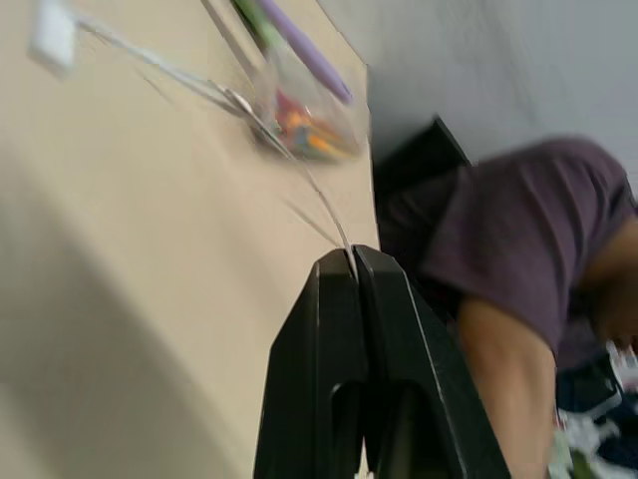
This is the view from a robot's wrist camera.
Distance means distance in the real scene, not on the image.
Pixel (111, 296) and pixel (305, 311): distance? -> 0.11 metres
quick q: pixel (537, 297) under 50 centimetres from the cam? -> yes
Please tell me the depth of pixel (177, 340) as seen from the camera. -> 0.16 metres
